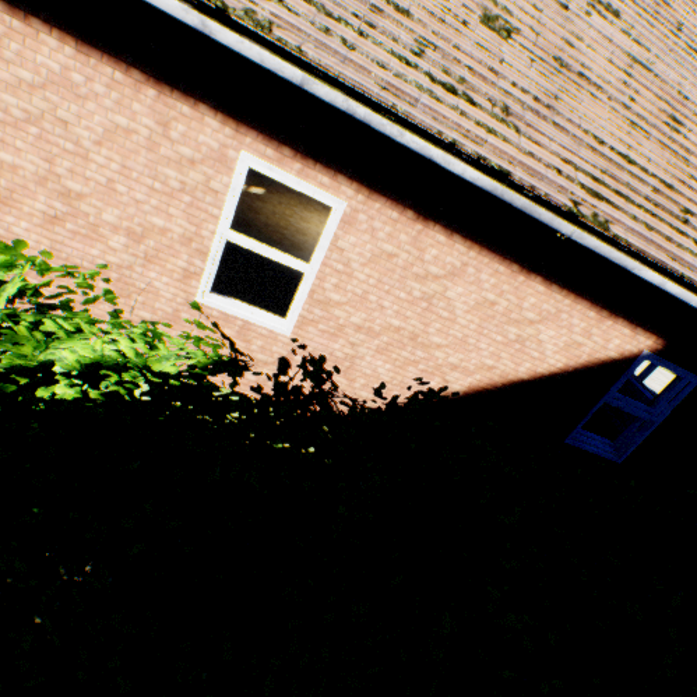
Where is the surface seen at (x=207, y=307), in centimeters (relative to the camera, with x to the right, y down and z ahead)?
(-149, -43, 496)

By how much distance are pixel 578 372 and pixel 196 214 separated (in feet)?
15.3

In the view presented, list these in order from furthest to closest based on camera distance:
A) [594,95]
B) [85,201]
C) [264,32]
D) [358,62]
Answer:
1. [594,95]
2. [85,201]
3. [358,62]
4. [264,32]

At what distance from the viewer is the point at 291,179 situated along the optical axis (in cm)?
430

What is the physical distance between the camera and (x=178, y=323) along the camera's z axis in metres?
5.05

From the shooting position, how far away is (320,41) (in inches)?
147

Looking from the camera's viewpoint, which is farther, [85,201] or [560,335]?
[560,335]

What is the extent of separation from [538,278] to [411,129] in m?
2.08

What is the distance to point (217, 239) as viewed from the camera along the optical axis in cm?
458

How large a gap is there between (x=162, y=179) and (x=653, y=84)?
5870mm

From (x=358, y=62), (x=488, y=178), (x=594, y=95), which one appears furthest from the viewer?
(x=594, y=95)

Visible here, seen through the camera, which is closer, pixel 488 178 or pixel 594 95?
pixel 488 178

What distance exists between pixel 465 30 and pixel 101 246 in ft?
13.6

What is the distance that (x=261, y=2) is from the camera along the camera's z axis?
3650 mm

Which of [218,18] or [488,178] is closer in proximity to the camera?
[218,18]

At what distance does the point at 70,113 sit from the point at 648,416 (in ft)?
23.6

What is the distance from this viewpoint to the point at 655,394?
1444 centimetres

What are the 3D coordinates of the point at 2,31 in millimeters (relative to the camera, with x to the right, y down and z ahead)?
(-2661, -2450, 3830)

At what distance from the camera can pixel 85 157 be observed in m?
4.26

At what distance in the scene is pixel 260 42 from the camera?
364cm

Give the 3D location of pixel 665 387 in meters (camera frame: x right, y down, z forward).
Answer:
(12.10, 1.48, 15.98)

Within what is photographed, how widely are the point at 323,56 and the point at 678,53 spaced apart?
5466 mm

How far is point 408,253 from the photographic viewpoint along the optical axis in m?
4.64
